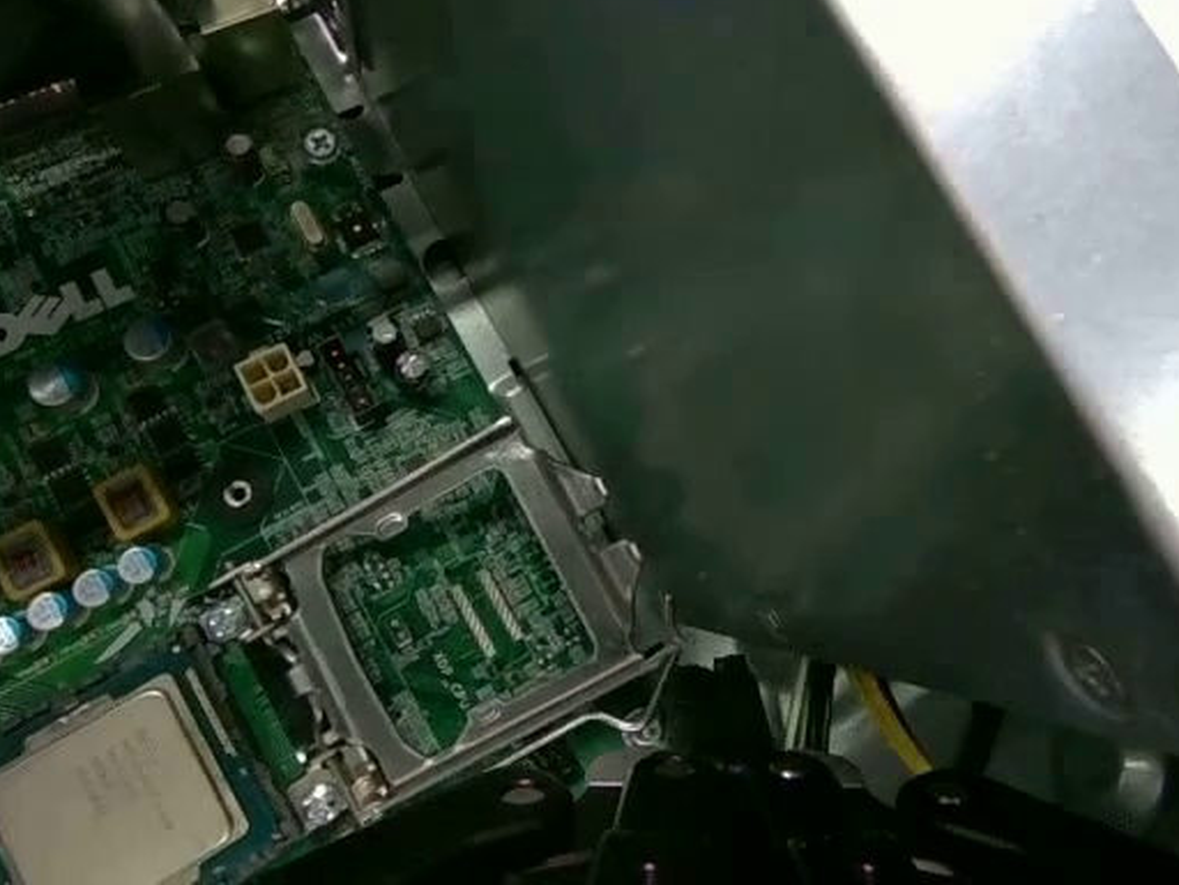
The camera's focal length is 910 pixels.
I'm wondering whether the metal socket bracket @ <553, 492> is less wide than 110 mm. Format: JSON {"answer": true}
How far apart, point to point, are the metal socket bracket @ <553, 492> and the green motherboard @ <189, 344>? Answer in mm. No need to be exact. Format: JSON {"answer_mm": 73}
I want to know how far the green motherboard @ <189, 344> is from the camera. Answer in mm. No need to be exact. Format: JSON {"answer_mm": 167}
